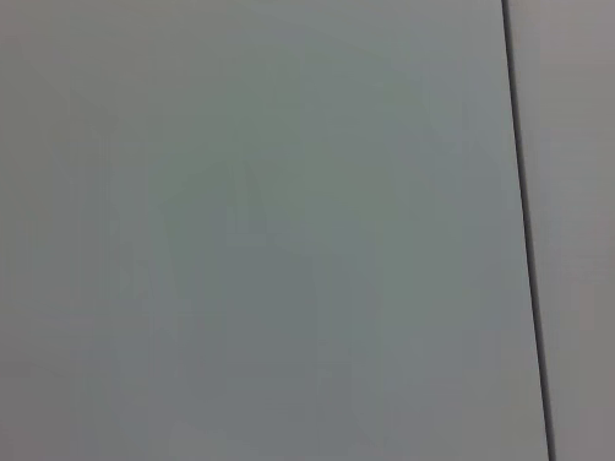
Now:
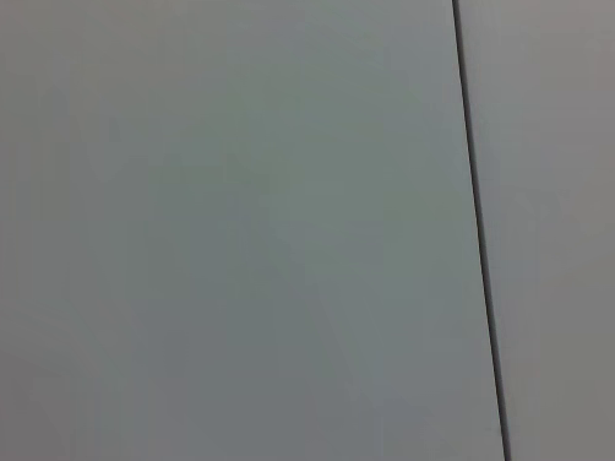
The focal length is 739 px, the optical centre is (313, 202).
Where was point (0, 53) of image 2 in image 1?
[33, 37]
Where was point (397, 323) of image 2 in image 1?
[438, 322]
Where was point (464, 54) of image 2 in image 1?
[512, 42]
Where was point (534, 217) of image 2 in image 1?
[584, 214]
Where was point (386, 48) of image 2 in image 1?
[430, 35]
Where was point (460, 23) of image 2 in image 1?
[507, 10]
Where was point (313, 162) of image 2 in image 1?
[352, 154]
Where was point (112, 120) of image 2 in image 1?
[146, 108]
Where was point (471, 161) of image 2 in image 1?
[517, 154]
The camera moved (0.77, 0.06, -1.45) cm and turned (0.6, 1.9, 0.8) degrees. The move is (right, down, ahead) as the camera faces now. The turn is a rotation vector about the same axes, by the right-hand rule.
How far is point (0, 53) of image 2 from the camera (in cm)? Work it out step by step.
Match in image 1: (33, 37)
Lens distortion: small
With the camera's turn undone = (33, 37) rotated by (-0.6, -1.9, -0.8) degrees = (3, 47)
Disparity in y = 47 - 53 = -6 px, too small to triangulate
Estimated depth ≈ 37.6 cm
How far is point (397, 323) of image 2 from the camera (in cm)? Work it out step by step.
Match in image 1: (438, 322)
Lens distortion: small
With the camera's turn undone = (438, 322) rotated by (-0.6, -1.9, -0.8) degrees = (415, 328)
Disparity in x = 415 - 397 = 18 px
Pixels from centre = 415 - 313 = 102 px
Depth = (focal length × move right - pixels from centre × move ahead) / disparity = (739 × 0.77 - 102 × (-1.45)) / 18 = (569.03 - (-147.9)) / 18 = 716.93 / 18 = 39.8 cm
